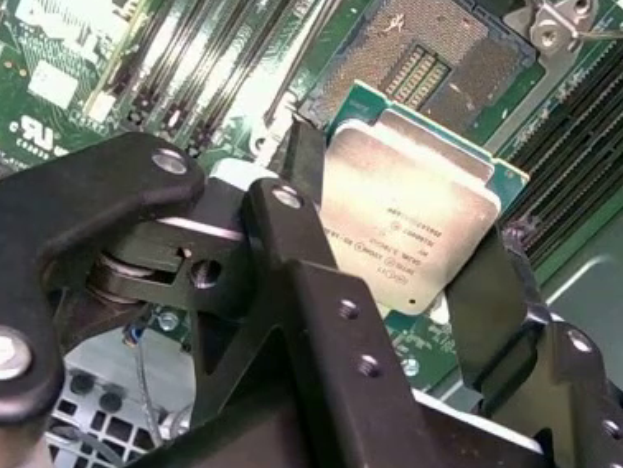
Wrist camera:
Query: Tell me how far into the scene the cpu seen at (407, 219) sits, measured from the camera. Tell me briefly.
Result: Approximately 14.7 centimeters.
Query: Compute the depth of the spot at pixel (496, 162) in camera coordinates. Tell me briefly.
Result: 14.2 centimeters, roughly.
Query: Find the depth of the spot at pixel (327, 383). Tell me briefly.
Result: Maybe 7.1 centimeters.
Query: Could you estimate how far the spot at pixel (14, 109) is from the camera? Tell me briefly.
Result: Approximately 22.0 centimeters.
